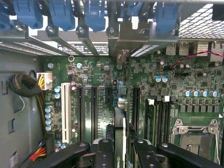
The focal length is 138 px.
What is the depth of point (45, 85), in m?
0.18
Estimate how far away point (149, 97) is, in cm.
20.6
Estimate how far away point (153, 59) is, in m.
0.20
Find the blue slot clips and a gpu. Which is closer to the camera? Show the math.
Blue slot clips: pixel (94, 13), depth ≈ 7.8 cm
Gpu: pixel (120, 139), depth ≈ 12.7 cm
Compare the depths: 7.8 < 12.7
Closer to the camera: blue slot clips
